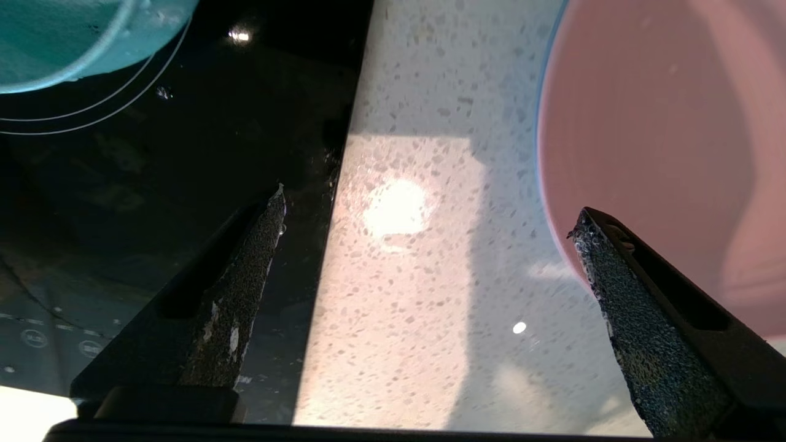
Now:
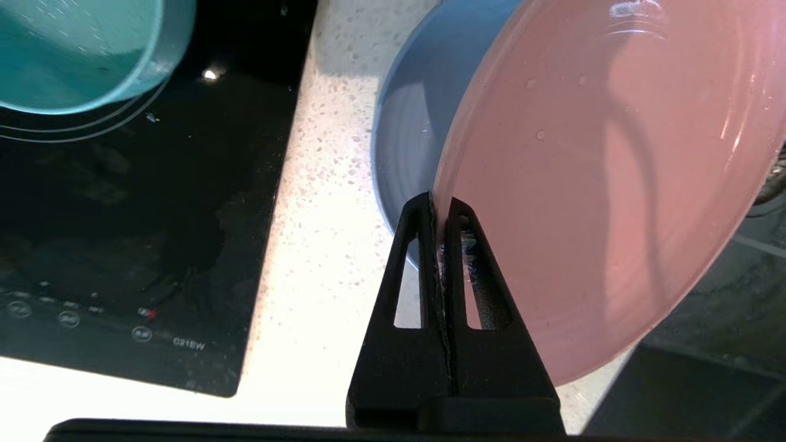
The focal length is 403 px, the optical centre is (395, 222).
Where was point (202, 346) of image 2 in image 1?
[249, 380]
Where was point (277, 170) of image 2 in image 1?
[336, 160]
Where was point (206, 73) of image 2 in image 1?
[235, 32]
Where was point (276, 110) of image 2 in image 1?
[333, 75]
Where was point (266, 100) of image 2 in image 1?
[320, 62]
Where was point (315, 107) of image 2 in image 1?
[387, 69]
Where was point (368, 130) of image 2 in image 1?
[463, 99]
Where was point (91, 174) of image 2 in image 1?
[97, 173]
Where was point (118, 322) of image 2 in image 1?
hidden
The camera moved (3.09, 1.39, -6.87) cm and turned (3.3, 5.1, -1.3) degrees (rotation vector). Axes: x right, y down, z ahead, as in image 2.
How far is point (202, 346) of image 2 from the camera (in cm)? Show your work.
Match in image 1: (249, 380)
Lens distortion: small
Without the rotation = (249, 380) rotated by (-3.3, -5.1, 1.3) degrees = (198, 410)
Parallax in y = 410 − 346 = 64 px
Pixels from centre = 410 − 222 = 188 px
Depth = (focal length × move down − pixels from centre × move ahead) ÷ parallax = (403 × 1.39 − 188 × (-6.87)) ÷ 64 = (560.17 − (-1291.56)) ÷ 64 = 1851.73 ÷ 64 = 28.9 cm
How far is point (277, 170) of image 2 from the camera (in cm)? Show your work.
Match in image 1: (336, 160)
Lens distortion: small
Without the rotation = (336, 160) rotated by (-3.3, -5.1, 1.3) degrees = (301, 181)
Parallax in x = 301 − 277 = 24 px
Pixels from centre = 301 − 395 = -94 px
Depth = (focal length × move right − pixels from centre × move ahead) ÷ parallax = (403 × 3.09 − (-94) × (-6.87)) ÷ 24 = (1245.27 − 645.78) ÷ 24 = 599.49 ÷ 24 = 25.0 cm
